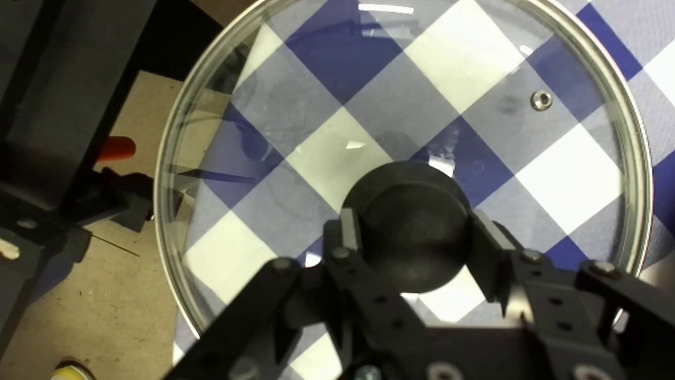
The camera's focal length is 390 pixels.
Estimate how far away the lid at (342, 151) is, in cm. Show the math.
Real size ≈ 24.4 cm
Endpoints: (156, 177), (636, 111)
Apparent size = √((636 - 156)² + (177 - 111)²) = 485 px
Distance = focal length × real size / apparent size = 390 × 24.4 / 485 = 19.6 cm
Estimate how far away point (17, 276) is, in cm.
21.9
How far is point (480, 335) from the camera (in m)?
0.094
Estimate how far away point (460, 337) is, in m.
0.092
